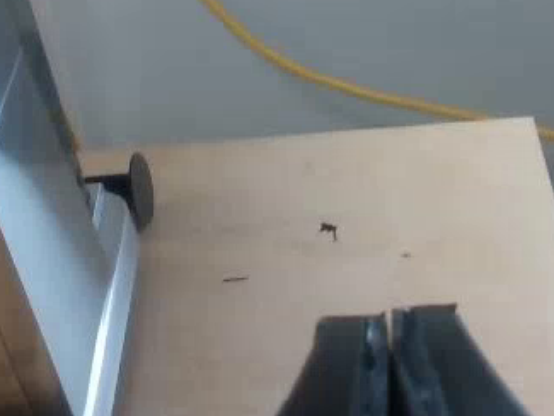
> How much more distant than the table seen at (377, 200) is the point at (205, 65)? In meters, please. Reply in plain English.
Estimated 0.627 m.
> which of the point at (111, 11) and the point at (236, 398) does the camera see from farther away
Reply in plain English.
I think the point at (111, 11).
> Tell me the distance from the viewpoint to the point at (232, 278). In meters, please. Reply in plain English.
That's 0.693 m.
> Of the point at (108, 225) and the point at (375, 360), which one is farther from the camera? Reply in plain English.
Probably the point at (108, 225).
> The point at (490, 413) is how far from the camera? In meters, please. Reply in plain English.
Estimated at 0.088 m.
